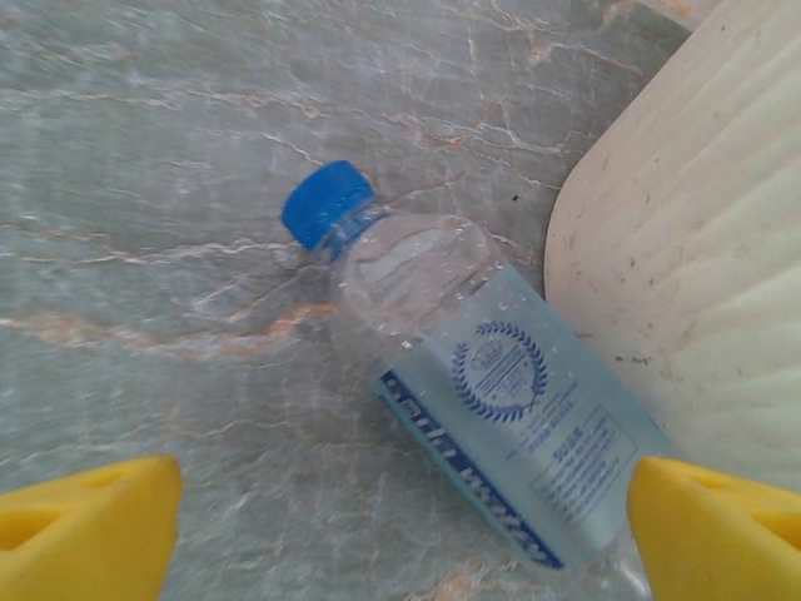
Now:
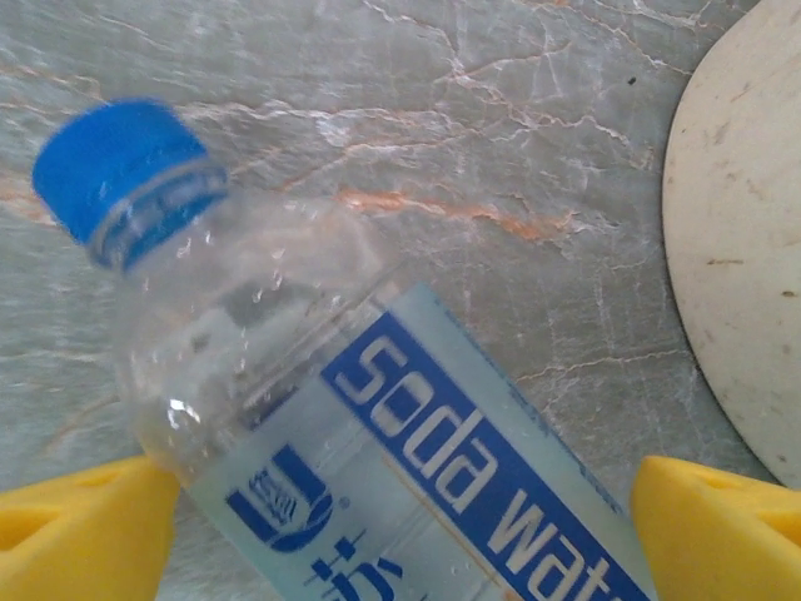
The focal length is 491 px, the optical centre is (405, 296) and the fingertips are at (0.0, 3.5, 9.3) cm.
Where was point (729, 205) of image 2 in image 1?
[579, 294]
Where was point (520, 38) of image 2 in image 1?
[426, 173]
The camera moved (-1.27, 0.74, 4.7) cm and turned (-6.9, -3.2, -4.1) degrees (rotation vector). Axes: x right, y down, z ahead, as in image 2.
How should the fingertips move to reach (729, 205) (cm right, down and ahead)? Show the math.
In image 1: (579, 294)
Lens distortion: small
Corrected for the turn = (579, 294) rotated by (6.9, 3.2, 4.1) degrees = (614, 248)
Parallax in x = 614 − 729 = -115 px
Pixels from centre = 614 − 405 = 209 px
Depth = (focal length × move right − pixels from centre × move ahead) / parallax = (491 × (-1.27) − 209 × 4.7) / (-115) = (-623.57 − 982.3) / (-115) = -1605.87 / (-115) = 14.0 cm
Right of the camera = (x − centre x) × depth / focal length = (729 − 405) × 14.0 / 491 = 9.2 cm
Down from the camera = (y − centre y) × depth / focal length = (205 − 296) × 14.0 / 491 = -2.6 cm
Offset = (right, down, depth) − fingertips = (9.2, -2.6, 14.0) − (0.0, 3.5, 9.3) = (9.2, -6.1, 4.7) cm
Between the fingers? no
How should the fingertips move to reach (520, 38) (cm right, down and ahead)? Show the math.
In image 1: (426, 173)
Lens distortion: small
Corrected for the turn = (426, 173) rotated by (6.9, 3.2, 4.1) degrees = (466, 110)
Parallax in y = 110 − 38 = 72 px
Pixels from centre = 110 − 296 = -186 px
Depth = (focal length × move down − pixels from centre × move ahead) / parallax = (491 × 0.74 − (-186) × 4.7) / 72 = (363.34 − (-874.2)) / 72 = 1237.54 / 72 = 17.2 cm
Right of the camera = (x − centre x) × depth / focal length = (520 − 405) × 17.2 / 491 = 4.0 cm
Down from the camera = (y − centre y) × depth / focal length = (38 − 296) × 17.2 / 491 = -9.0 cm
Offset = (right, down, depth) − fingertips = (4.0, -9.0, 17.2) − (0.0, 3.5, 9.3) = (4.0, -12.5, 7.9) cm
Between the fingers? no
